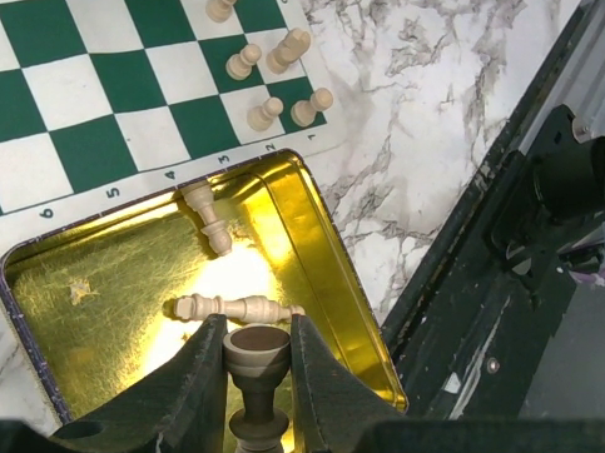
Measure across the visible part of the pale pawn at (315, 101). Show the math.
Real size ≈ 3.3 cm
Edge pixels: (294, 122), (328, 90)
Size in pixels = sqrt((328 - 294)^2 + (122 - 90)^2) = 47 px
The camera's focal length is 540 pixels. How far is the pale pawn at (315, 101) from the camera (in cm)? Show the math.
Depth = focal length * real size / size in pixels = 540 * 3.3 / 47 = 37.9 cm
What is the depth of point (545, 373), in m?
0.46
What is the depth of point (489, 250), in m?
0.46
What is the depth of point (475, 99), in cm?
48.3
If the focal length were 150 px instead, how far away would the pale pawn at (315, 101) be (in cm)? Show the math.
Depth = focal length * real size / size in pixels = 150 * 3.3 / 47 = 10.5 cm
